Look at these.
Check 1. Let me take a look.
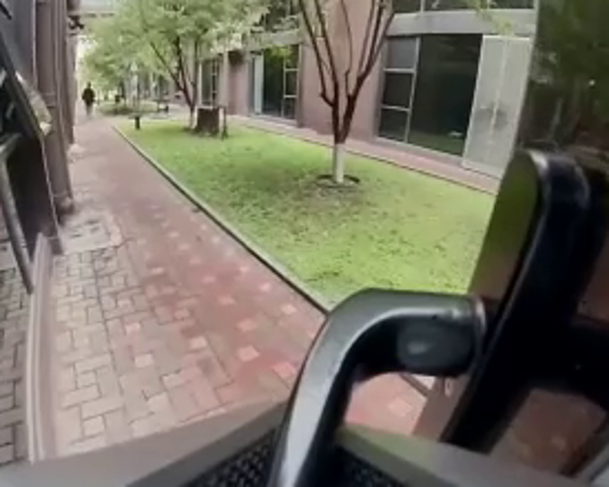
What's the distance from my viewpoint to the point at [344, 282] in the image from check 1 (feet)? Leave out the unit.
7.4
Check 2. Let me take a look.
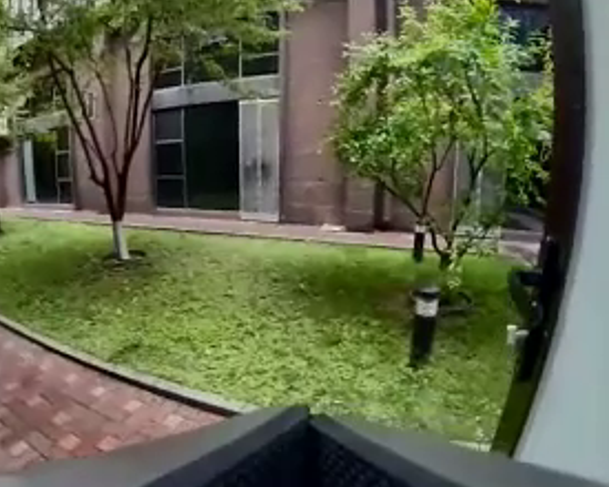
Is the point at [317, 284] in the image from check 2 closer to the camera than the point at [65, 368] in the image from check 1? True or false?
false
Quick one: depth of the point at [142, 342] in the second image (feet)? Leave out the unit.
7.5
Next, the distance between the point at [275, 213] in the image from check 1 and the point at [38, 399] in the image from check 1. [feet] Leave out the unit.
8.5
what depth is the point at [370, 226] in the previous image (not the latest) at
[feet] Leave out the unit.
10.4
